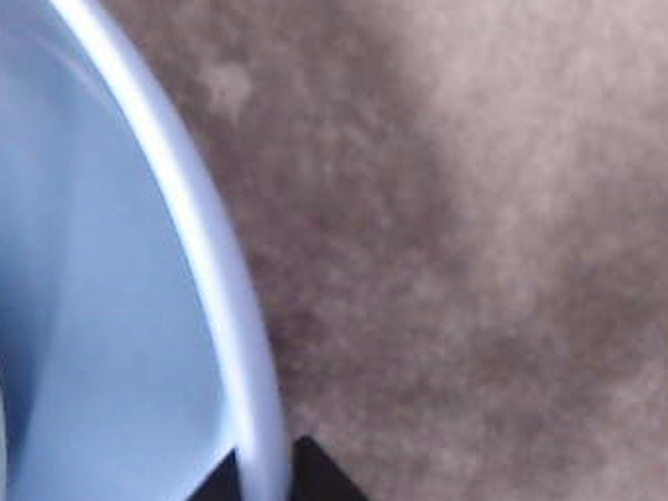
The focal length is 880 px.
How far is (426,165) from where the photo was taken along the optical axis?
12.0cm

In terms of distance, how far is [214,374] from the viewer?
0.13 meters

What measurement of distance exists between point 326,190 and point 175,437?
4.5 centimetres

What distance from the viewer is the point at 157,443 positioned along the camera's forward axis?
13.7 cm

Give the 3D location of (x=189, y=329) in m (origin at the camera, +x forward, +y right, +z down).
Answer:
(0.131, -0.022, 0.012)

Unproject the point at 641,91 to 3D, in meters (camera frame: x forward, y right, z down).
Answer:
(0.108, 0.036, -0.019)

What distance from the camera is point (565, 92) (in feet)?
0.37

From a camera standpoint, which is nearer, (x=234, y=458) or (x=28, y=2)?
(x=234, y=458)

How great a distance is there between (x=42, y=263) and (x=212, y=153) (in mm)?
38

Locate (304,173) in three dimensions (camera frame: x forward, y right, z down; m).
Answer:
(0.127, -0.004, -0.011)

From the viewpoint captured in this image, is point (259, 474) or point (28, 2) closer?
point (259, 474)

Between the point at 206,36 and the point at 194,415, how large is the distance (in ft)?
0.19

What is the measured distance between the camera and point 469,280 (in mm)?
119

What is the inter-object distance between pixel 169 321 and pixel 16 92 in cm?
4.8

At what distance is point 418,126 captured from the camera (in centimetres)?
12.0

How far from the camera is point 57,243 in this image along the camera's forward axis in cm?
14.5

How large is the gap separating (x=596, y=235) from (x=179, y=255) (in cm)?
5.8

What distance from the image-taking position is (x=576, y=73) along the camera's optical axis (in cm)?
11.1

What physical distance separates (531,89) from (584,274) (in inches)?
0.95

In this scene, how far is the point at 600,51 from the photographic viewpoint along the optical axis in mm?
110

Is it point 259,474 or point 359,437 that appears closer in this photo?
point 259,474
